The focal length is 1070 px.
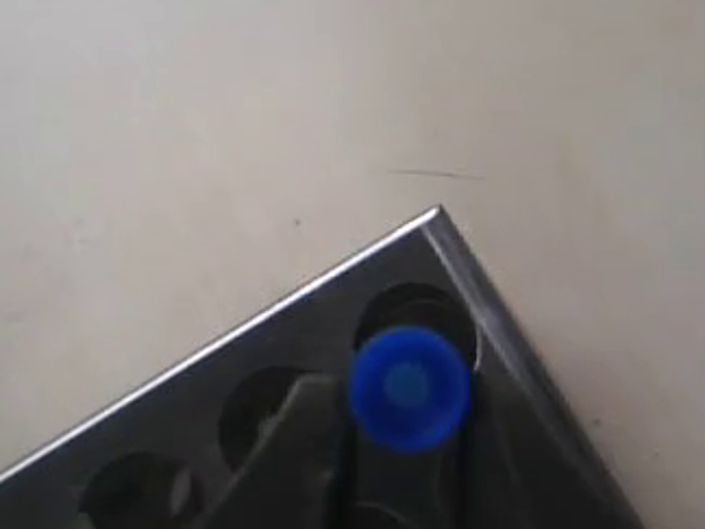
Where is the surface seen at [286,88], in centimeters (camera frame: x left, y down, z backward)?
(1.7, -4.6, -28.0)

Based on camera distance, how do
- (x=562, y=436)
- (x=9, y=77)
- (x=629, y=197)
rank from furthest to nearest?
(x=9, y=77), (x=629, y=197), (x=562, y=436)

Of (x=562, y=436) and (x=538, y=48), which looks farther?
(x=538, y=48)

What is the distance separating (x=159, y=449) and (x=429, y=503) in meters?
0.045

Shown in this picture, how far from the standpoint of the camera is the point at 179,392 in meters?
0.182

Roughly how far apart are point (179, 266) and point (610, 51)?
0.406ft

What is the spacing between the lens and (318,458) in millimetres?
98

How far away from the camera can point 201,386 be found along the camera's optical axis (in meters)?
0.181

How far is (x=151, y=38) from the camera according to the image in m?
0.285

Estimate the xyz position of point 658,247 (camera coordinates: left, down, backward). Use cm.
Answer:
(-7.6, -0.4, -26.3)

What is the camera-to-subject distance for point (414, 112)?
27.5cm

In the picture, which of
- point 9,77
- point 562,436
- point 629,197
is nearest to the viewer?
point 562,436

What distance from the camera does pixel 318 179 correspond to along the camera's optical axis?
0.275m

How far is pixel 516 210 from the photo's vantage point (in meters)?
0.268

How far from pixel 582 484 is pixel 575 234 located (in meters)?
0.178

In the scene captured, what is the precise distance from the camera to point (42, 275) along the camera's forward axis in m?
0.278

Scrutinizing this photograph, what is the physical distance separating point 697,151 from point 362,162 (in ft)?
0.279

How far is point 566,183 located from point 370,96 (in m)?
0.055

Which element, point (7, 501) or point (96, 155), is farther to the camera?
point (96, 155)

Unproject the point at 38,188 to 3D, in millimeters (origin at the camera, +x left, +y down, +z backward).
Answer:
(81, -20, -282)

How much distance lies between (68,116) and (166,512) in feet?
0.452

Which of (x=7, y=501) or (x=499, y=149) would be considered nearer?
(x=7, y=501)

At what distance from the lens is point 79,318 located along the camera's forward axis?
10.84 inches
